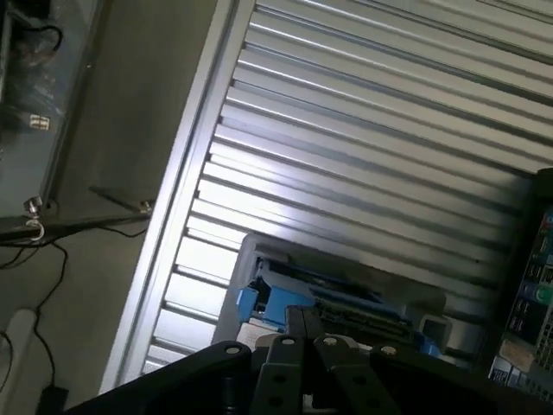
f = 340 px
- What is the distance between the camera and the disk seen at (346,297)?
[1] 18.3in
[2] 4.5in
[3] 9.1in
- 3
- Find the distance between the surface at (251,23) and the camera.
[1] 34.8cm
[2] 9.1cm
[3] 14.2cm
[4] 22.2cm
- 1
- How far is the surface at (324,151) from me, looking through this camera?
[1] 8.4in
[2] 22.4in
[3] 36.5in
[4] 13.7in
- 4
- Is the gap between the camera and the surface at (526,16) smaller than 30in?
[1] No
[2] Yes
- 2
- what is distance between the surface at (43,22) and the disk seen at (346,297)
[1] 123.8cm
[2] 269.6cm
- 1
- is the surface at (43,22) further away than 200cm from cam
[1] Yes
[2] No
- 2
